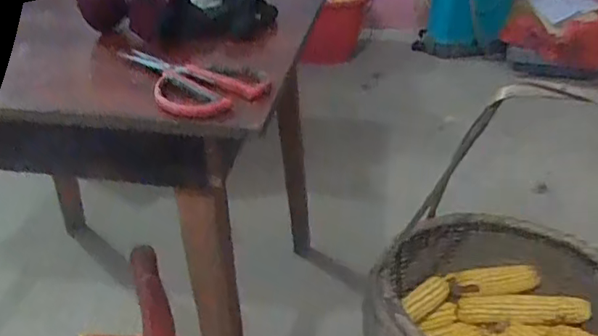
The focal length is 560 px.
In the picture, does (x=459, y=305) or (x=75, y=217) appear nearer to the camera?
(x=459, y=305)

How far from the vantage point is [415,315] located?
1012 millimetres

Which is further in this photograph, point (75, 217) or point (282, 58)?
point (75, 217)

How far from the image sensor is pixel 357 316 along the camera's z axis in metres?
1.189

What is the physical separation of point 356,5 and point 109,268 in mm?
1142

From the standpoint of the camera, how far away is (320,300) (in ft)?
4.078

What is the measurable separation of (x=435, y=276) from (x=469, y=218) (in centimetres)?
13.4

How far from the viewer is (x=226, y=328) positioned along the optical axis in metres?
0.675

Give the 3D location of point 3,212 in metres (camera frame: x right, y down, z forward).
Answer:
(-0.671, 0.102, 1.261)

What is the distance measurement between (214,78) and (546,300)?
75.6 cm

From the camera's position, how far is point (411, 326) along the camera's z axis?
0.749m

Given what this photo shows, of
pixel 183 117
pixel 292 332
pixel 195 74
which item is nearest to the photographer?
pixel 183 117

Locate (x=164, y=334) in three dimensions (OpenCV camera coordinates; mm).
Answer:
(-169, 210, 697)

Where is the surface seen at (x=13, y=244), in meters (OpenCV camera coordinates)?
(-0.646, 0.172, 1.258)

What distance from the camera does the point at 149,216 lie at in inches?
52.72

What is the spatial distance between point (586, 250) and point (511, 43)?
137.0 centimetres

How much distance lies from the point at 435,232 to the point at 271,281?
42.8 centimetres

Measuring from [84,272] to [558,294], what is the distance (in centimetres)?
102.0

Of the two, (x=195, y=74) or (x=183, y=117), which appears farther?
(x=195, y=74)

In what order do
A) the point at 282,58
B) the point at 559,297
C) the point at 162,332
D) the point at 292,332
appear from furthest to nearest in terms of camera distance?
the point at 292,332 → the point at 559,297 → the point at 282,58 → the point at 162,332

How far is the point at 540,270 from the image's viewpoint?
99.1cm

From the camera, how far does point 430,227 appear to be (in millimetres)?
969

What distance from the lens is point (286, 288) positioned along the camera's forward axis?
1261 mm
